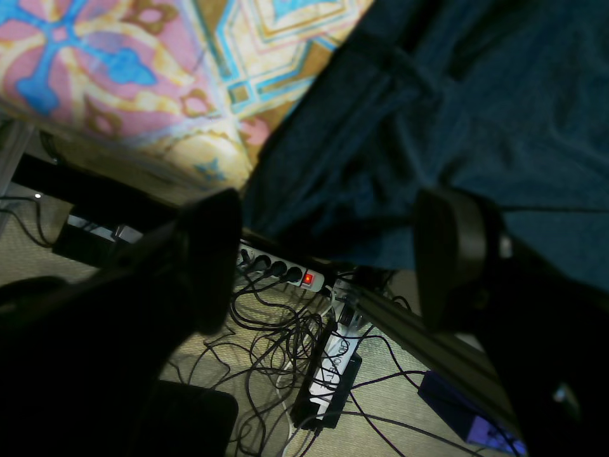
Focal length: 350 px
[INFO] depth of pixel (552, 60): 17.4cm
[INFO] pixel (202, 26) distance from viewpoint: 13.9cm
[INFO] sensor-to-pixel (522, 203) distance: 17.7cm
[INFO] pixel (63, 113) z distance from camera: 13.2cm
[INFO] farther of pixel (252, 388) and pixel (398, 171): pixel (252, 388)
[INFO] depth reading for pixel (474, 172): 16.6cm
